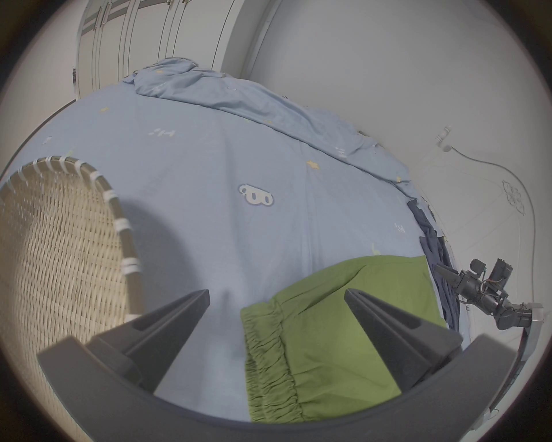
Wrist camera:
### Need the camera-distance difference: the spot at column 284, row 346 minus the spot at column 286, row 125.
Approximately -0.285 m.

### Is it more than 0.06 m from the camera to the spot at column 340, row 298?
Yep.

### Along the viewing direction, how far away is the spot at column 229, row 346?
Approximately 0.098 m.

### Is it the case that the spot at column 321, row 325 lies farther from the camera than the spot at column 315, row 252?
Nope.

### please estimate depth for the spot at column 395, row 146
Approximately 1.143 m.

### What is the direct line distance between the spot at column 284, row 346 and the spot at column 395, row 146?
Approximately 1.790 m.

